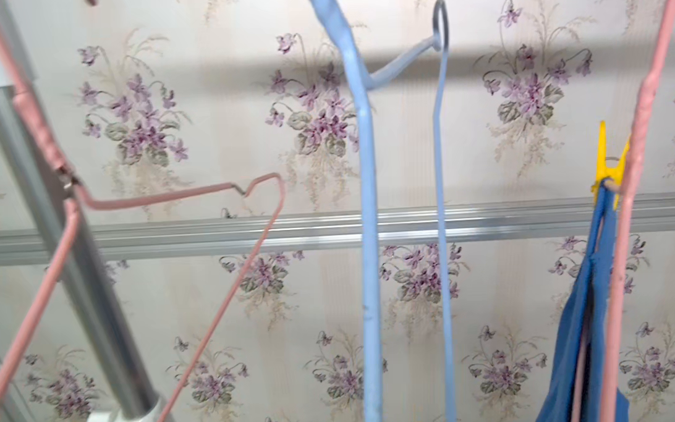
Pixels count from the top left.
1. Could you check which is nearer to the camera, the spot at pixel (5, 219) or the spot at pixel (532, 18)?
The spot at pixel (532, 18).
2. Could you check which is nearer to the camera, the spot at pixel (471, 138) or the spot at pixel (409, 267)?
The spot at pixel (471, 138).
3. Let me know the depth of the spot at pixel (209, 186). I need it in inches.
19.6 inches.
